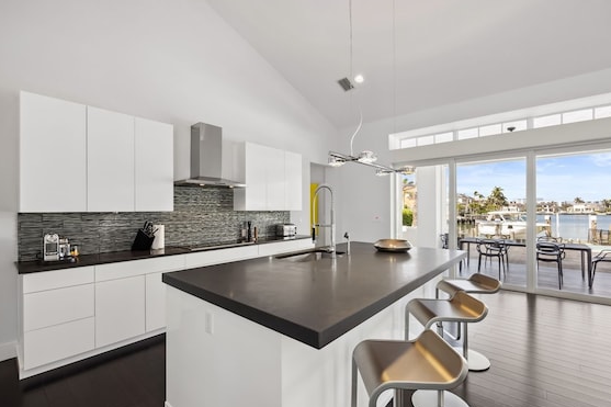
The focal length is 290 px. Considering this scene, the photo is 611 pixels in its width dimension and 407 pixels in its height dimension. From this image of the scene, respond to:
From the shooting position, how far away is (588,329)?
3022mm

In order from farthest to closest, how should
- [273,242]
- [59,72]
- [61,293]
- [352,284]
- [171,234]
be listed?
[273,242], [171,234], [59,72], [61,293], [352,284]

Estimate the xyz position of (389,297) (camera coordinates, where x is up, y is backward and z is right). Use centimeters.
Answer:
(-45, -133, 40)

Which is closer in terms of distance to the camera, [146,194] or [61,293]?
[61,293]

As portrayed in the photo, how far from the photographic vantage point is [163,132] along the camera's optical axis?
331 centimetres

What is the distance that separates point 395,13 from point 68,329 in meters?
4.74

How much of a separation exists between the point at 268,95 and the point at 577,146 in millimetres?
4748

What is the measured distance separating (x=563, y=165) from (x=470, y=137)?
1.36m

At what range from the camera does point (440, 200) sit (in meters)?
5.34

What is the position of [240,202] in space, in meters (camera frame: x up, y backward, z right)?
(0.01, -4.33, -0.97)

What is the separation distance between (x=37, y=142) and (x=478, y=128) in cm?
590

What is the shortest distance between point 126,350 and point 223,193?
7.50ft

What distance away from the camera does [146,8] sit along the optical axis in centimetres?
353

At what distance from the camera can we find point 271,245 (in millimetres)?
4404

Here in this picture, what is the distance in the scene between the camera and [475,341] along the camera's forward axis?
2.81 meters

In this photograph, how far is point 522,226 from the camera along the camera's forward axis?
4.52 m

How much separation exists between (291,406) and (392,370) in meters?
0.44

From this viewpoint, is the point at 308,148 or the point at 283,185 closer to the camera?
the point at 283,185

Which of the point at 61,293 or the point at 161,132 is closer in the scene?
the point at 61,293

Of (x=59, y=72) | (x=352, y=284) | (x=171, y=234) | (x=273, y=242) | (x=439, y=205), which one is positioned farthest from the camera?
(x=439, y=205)

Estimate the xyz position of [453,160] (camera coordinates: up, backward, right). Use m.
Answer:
(0.76, -5.05, 2.63)

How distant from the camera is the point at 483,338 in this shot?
2.87 metres

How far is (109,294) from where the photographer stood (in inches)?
104
